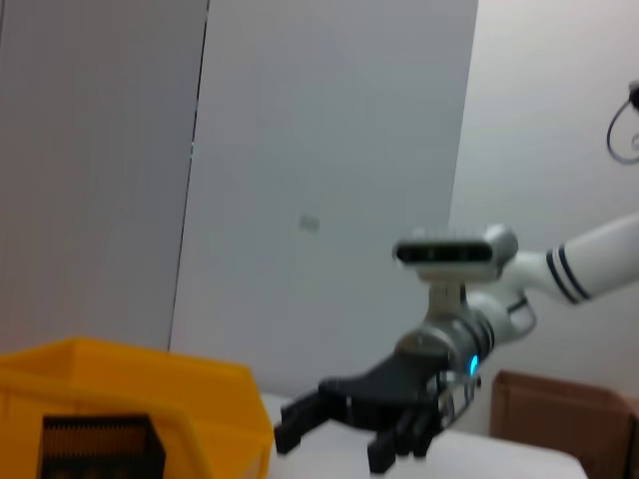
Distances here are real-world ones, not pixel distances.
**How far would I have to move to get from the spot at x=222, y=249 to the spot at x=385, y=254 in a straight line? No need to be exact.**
about 252 millimeters

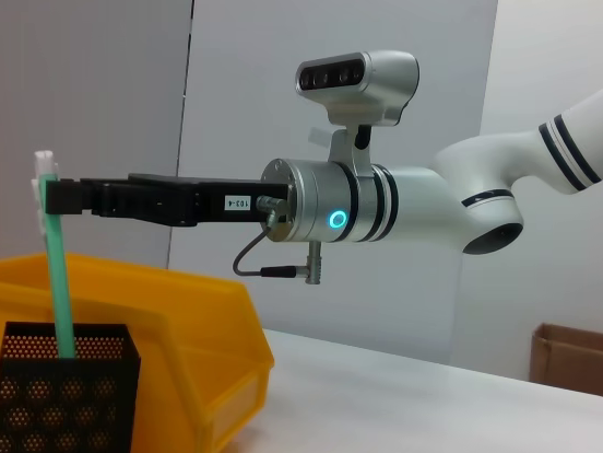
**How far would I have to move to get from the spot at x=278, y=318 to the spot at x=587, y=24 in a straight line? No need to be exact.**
about 2142 millimeters

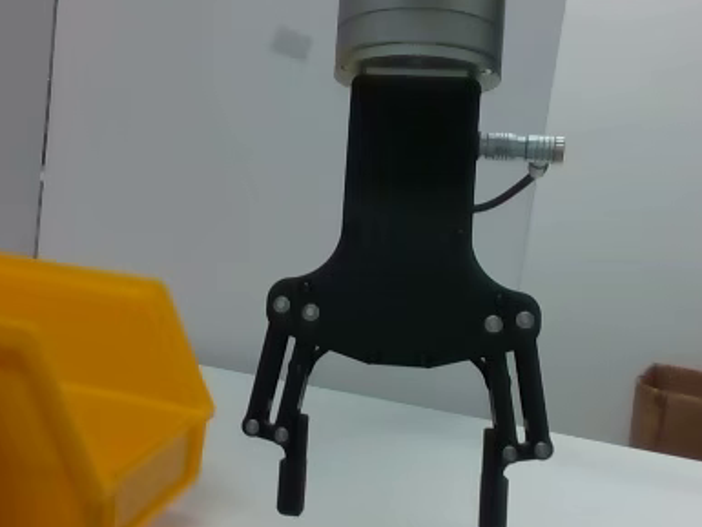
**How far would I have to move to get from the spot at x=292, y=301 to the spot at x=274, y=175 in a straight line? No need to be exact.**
about 517 millimeters

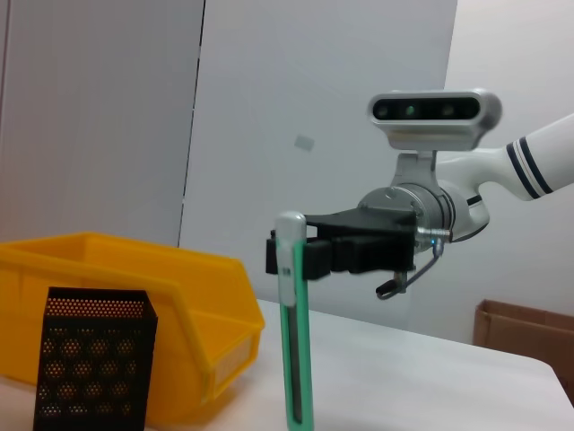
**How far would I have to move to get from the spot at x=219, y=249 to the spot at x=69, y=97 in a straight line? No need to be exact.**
about 380 millimeters

